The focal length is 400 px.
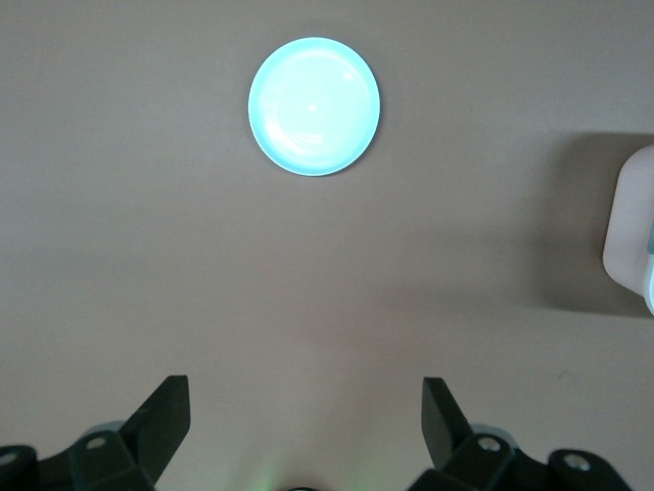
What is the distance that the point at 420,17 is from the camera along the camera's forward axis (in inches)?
21.03

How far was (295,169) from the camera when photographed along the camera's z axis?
57.2 centimetres

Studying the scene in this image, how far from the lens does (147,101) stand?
58.8cm

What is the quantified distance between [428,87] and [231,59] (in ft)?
0.93

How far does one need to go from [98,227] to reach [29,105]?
20.9cm

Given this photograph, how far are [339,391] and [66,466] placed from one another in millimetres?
579

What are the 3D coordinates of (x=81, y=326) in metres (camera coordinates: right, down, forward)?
(-0.423, 0.131, 0.667)

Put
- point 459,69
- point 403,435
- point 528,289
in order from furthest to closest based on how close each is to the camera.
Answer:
point 403,435
point 528,289
point 459,69

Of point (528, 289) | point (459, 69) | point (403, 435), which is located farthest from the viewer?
point (403, 435)

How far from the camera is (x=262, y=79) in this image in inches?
21.78

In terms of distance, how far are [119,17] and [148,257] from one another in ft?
1.16

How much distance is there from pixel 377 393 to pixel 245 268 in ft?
0.96

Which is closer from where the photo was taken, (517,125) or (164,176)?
(517,125)

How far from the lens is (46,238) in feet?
2.11

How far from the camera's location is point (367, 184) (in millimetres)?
581

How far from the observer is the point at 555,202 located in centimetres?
56.2

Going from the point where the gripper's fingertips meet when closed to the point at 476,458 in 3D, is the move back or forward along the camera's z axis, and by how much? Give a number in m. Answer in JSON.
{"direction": "back", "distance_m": 0.065}

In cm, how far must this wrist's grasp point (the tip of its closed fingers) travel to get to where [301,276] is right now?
45.3

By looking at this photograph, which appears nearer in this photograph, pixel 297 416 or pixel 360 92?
pixel 360 92

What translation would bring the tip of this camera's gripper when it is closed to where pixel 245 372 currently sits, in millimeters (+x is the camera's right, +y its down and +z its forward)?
(-130, 141, 490)

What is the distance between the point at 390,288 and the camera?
60.7cm

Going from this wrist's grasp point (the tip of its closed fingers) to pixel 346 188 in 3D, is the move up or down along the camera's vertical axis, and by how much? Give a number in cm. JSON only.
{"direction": "up", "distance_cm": 15.2}

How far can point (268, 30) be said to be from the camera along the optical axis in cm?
55.5

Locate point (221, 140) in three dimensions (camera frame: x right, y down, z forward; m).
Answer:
(-0.162, -0.162, 0.588)

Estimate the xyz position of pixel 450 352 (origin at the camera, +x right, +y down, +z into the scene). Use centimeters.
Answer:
(18.7, 16.0, 61.7)

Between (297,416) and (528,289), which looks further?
(297,416)

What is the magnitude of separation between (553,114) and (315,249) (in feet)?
1.26
